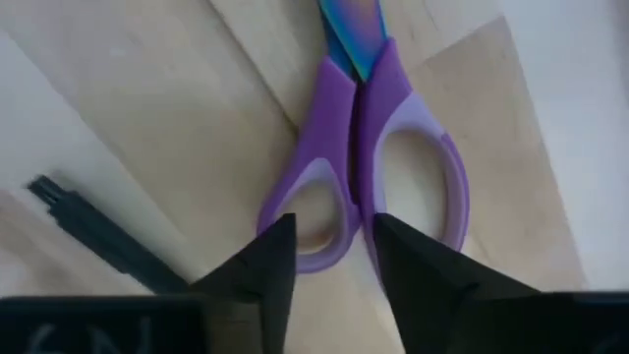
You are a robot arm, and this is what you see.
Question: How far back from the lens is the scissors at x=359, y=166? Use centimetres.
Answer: I'd estimate 10.3 cm.

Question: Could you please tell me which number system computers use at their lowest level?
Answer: Binary

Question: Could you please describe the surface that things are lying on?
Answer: A pale beige and whitish surface

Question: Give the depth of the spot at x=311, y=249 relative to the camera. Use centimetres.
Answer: 11.7 cm or so.

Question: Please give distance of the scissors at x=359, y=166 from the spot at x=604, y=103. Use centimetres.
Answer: It's about 10.5 cm.

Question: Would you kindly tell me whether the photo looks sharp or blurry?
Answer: The photo looks rather soft and blurry.

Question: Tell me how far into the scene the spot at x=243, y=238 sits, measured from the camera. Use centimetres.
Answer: About 12.4 cm.

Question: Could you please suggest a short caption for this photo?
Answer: Scissors with purple handles

